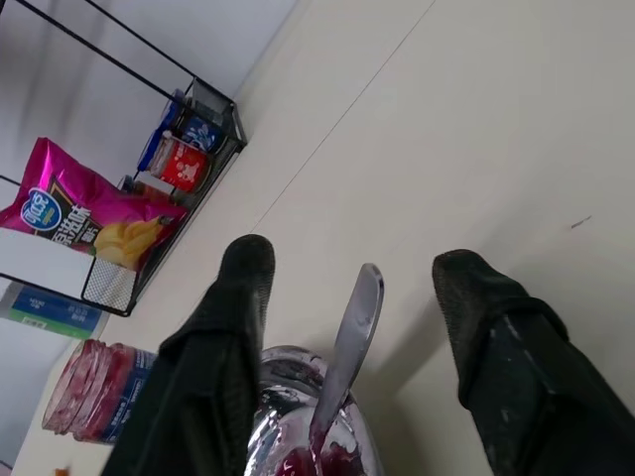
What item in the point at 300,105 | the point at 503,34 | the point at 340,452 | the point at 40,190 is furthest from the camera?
the point at 40,190

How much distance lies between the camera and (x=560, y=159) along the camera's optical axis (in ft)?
0.440

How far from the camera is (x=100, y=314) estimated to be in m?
0.636

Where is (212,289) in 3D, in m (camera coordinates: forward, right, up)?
(0.082, -0.021, -0.010)

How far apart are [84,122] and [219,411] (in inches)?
25.69

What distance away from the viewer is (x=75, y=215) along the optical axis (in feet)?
1.497

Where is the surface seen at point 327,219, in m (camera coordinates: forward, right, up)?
(0.236, 0.009, 0.012)

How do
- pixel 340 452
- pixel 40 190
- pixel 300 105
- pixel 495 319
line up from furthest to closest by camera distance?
pixel 40 190 → pixel 300 105 → pixel 340 452 → pixel 495 319

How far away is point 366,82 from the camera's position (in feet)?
0.906

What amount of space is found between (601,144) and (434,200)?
63 millimetres

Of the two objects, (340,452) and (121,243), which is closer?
(340,452)

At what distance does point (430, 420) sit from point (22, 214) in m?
0.510

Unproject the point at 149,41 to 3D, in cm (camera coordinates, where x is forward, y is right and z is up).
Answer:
(52.7, -22.2, 27.1)

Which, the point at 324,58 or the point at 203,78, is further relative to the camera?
the point at 203,78

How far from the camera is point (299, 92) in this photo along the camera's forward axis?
37.7 cm

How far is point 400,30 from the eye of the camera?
0.891 feet

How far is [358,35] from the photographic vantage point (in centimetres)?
32.6

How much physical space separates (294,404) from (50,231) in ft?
1.449

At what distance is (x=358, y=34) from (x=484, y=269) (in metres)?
0.298

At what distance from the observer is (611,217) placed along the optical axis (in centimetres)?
11.3

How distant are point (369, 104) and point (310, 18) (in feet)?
0.896

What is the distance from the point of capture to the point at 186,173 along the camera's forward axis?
0.494 m

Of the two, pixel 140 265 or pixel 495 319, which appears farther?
pixel 140 265
